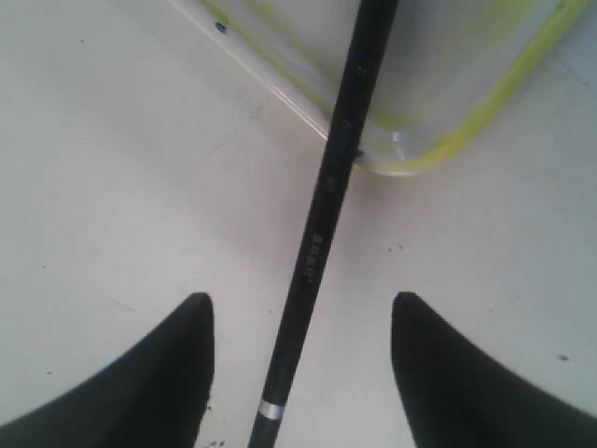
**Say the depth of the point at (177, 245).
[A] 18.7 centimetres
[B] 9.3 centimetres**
A

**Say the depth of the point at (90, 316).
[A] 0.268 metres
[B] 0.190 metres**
B

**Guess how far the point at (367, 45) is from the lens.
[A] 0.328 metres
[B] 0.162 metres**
B

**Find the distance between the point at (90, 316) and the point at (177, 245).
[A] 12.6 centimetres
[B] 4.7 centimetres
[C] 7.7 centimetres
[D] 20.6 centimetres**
B

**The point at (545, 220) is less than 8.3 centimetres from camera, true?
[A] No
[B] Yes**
A

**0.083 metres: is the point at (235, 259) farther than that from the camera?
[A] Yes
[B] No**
A

